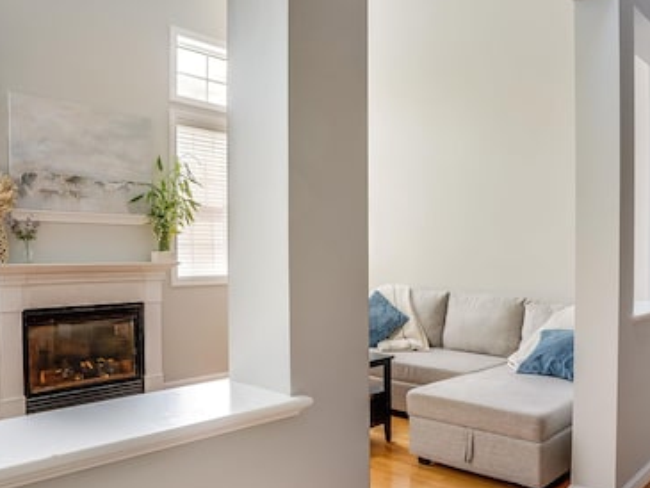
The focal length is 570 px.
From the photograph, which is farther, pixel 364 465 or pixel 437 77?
pixel 437 77

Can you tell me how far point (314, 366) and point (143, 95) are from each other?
435 cm

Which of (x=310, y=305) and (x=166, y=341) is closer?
(x=310, y=305)

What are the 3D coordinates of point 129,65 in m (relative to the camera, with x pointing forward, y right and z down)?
(5.05, -1.57, -1.47)

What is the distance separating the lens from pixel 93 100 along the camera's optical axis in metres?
4.88

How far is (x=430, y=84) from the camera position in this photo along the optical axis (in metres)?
5.29

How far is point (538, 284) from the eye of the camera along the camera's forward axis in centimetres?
439

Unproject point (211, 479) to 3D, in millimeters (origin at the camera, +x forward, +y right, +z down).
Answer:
(1169, -216, 464)

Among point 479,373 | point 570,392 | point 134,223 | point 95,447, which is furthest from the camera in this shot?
point 134,223

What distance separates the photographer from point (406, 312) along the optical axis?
16.0 feet

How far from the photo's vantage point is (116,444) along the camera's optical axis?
3.34 feet

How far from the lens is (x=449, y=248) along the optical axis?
5.08 m

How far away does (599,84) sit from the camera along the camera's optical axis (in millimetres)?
2504

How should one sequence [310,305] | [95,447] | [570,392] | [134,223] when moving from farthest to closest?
[134,223], [570,392], [310,305], [95,447]

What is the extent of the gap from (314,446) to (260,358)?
0.24 meters

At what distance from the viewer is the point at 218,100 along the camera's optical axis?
5650 mm

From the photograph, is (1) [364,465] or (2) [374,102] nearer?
(1) [364,465]

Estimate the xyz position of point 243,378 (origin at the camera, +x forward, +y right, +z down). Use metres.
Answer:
(1.39, -0.18, 0.32)

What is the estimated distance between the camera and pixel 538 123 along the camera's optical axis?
4399 millimetres

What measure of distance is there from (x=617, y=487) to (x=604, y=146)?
5.21ft

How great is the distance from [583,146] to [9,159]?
3.93 m

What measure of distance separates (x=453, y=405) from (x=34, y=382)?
3.15 metres

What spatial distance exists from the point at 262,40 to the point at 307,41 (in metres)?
0.10
